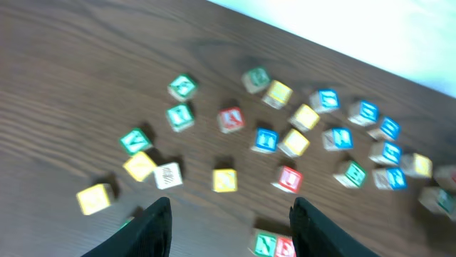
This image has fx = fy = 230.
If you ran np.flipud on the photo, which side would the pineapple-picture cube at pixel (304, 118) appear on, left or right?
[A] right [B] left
A
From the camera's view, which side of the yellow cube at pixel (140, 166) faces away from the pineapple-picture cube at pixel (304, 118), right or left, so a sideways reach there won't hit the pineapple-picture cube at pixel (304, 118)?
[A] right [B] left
B
